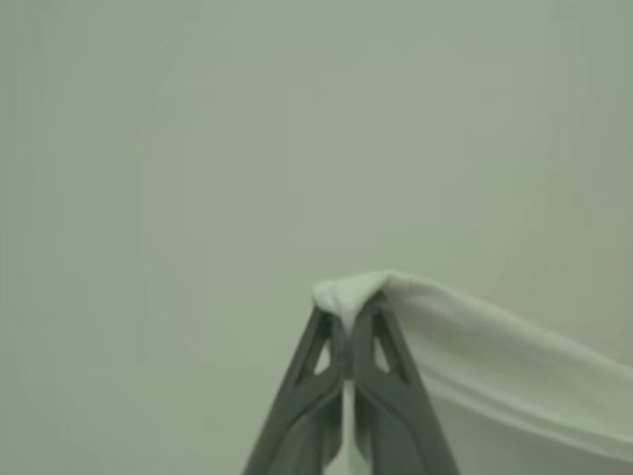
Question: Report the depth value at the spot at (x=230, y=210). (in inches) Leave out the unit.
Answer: 14.7

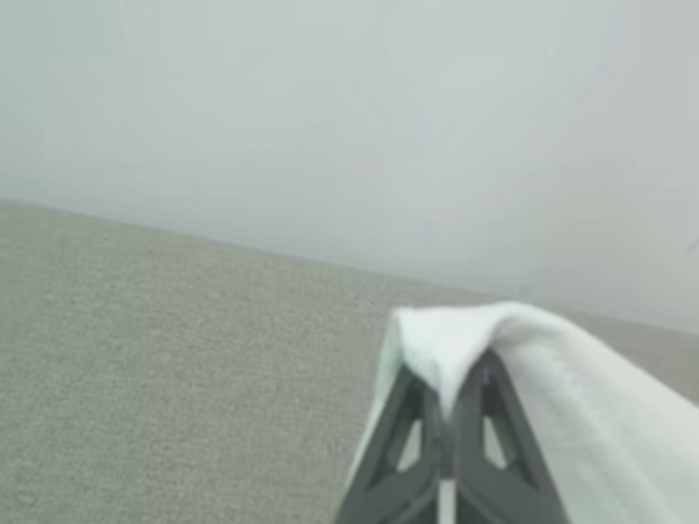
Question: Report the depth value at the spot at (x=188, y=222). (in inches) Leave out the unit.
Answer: 22.6

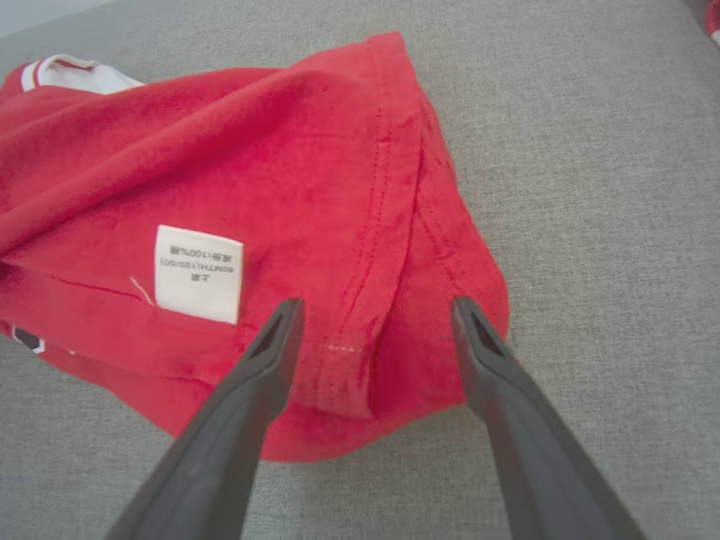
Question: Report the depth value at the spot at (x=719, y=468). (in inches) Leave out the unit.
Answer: 4.1

